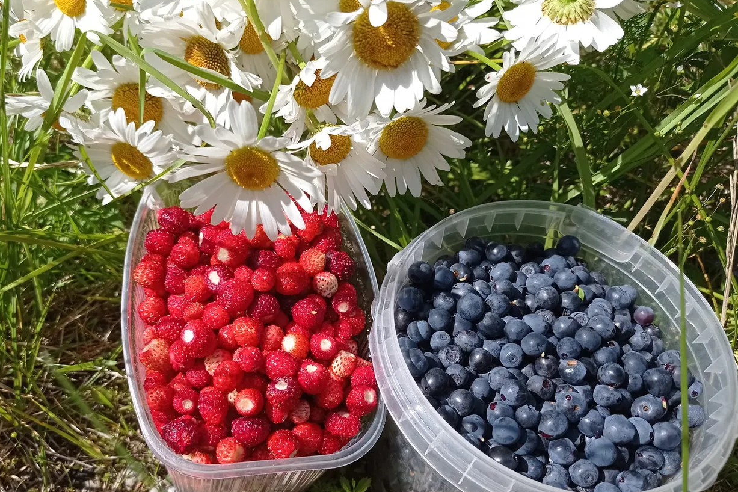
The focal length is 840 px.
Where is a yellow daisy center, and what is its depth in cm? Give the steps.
Position in the image: (387, 37)
Endpoints: (358, 56), (417, 18)
Size in the image = sqrt((417 - 358)^2 + (56 - 18)^2) = 70 px
Real size: about 2.6 cm
Depth = focal length * real size / size in the image = 840 * 2.6 / 70 = 31.2 cm
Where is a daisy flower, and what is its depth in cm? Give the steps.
Position in the image: (248, 178)
Endpoints: (186, 148), (310, 210)
Size in the image = sqrt((310 - 186)^2 + (210 - 148)^2) = 139 px
Real size: about 5.8 cm
Depth = focal length * real size / size in the image = 840 * 5.8 / 139 = 35.1 cm
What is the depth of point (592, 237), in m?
0.418
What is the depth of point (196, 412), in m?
0.393
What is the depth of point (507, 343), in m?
0.384
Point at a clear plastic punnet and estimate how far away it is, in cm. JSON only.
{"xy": [237, 474], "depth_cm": 37.0}
